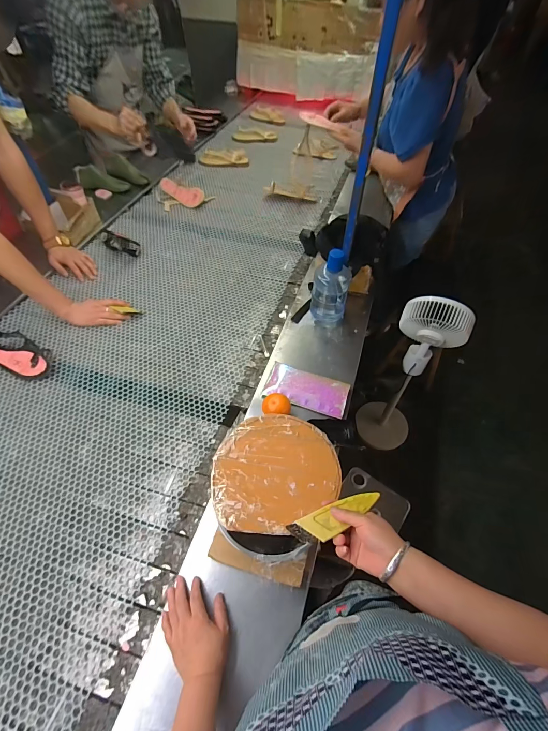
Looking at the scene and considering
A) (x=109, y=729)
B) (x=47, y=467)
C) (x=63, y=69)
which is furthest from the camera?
(x=63, y=69)

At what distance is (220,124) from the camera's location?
1.939 meters

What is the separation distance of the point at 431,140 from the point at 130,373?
1194 millimetres

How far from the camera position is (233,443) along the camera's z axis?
24.34 inches

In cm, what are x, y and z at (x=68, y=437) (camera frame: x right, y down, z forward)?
(-48.9, 18.4, 76.4)

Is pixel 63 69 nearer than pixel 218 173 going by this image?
Yes

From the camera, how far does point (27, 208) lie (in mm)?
1081

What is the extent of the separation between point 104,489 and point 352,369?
66.2 centimetres

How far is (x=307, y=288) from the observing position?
1070 mm

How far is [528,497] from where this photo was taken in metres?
1.417

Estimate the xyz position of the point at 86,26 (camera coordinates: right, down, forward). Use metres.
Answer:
(-0.645, -1.157, 1.294)

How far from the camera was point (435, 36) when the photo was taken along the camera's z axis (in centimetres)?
100.3

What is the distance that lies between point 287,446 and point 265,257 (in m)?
0.818

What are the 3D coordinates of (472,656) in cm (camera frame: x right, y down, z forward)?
(15.2, 22.3, 20.6)

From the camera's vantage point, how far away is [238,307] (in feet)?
3.474

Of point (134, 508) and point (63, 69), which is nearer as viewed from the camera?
point (134, 508)

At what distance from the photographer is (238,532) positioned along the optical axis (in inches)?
21.06

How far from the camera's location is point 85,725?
43.8 centimetres

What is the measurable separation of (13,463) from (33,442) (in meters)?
0.058

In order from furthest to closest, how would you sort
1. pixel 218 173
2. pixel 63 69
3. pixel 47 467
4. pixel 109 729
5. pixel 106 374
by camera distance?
1. pixel 218 173
2. pixel 63 69
3. pixel 106 374
4. pixel 47 467
5. pixel 109 729

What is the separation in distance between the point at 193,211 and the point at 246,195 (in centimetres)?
25.9

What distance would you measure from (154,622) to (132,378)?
0.573m

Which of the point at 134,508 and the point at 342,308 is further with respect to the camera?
the point at 342,308
